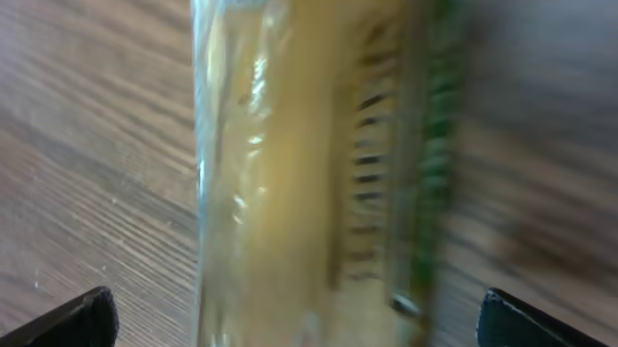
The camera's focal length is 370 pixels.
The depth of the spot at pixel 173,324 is 16.4 cm.
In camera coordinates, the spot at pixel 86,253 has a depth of 17.1 cm.
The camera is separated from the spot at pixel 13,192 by 17.7 cm.
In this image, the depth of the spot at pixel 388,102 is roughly 10.4 cm.
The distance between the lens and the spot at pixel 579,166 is 9.7 cm.
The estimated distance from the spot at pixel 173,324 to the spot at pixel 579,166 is 16.2 cm.
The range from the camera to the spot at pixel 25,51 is 14.9 cm.
